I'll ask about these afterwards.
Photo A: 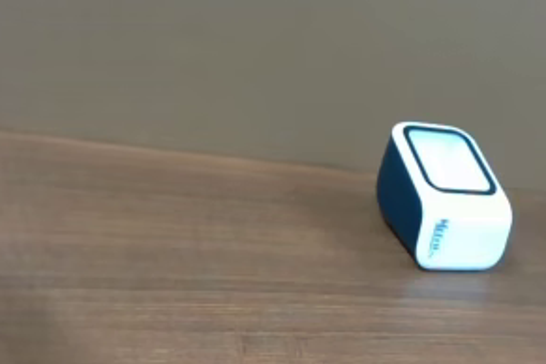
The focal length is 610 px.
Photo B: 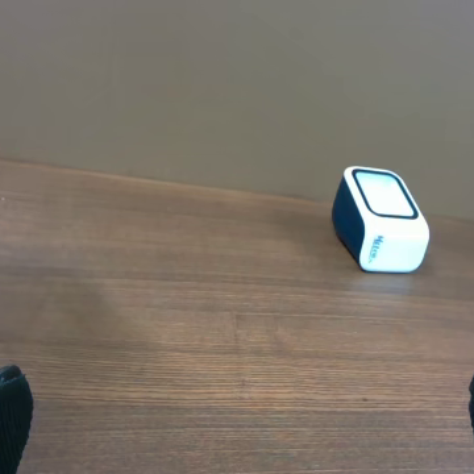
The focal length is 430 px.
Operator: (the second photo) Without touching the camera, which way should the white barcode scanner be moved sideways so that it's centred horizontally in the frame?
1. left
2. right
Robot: 1
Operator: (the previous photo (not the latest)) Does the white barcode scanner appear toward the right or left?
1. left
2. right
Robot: 2
